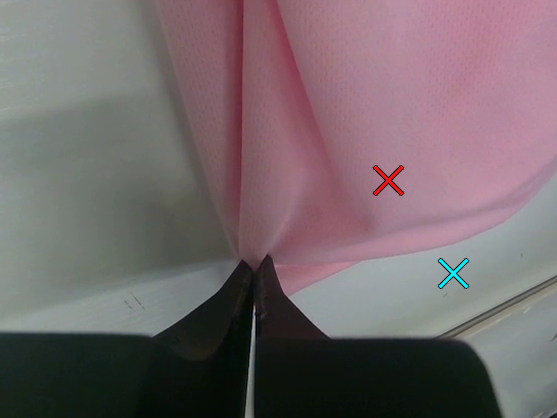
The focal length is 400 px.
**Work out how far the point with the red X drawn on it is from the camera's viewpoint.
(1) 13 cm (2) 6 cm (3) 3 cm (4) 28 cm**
1

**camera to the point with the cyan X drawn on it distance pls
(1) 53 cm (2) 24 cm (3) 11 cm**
2

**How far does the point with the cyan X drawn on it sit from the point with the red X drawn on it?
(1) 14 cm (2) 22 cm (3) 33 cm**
1

